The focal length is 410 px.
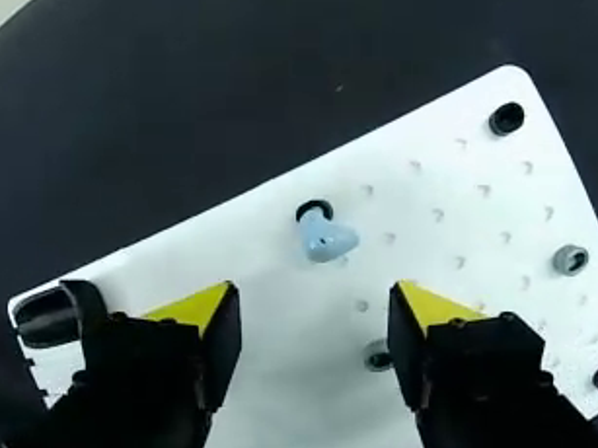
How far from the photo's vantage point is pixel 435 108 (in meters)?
0.148

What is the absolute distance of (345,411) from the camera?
16.0 cm

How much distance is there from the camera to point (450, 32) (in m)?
0.151

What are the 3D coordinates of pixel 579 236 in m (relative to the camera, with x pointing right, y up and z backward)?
(0.110, -0.010, -0.137)

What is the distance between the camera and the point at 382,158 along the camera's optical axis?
0.153 m

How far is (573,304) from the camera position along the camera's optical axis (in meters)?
0.138

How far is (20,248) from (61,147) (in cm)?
7.0

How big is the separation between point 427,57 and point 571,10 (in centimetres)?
7.6

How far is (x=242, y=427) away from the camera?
17.1 cm

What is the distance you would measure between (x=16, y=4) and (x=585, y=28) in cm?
35.0

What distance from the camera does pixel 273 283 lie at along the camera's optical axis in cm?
16.5

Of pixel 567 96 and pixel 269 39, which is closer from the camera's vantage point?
pixel 567 96

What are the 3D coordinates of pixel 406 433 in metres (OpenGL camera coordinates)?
(0.042, -0.091, -0.155)

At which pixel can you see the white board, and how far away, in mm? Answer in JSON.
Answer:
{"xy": [507, 215], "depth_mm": 144}

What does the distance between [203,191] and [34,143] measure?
0.121 meters

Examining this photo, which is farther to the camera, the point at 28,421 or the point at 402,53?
the point at 28,421

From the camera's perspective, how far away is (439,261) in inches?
5.92
